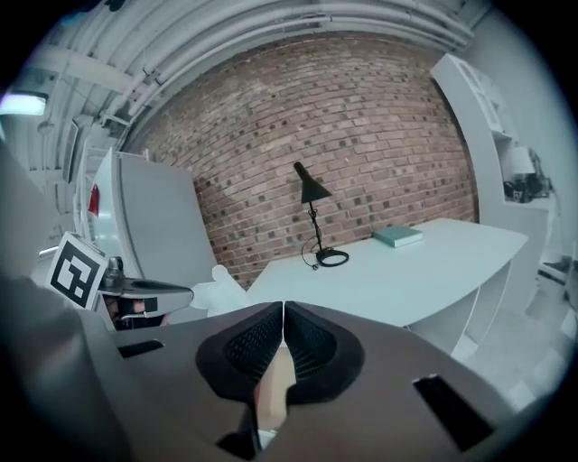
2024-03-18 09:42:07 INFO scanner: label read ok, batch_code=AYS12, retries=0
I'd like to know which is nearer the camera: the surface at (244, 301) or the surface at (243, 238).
The surface at (244, 301)
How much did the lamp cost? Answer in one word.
Unknown
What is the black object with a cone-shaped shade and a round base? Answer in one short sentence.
It is a desk lamp.
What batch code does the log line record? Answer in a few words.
AYS12
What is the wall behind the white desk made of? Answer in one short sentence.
The wall behind the desk is made of brick.
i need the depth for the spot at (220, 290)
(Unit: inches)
7 inches
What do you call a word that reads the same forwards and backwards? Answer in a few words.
A palindrome
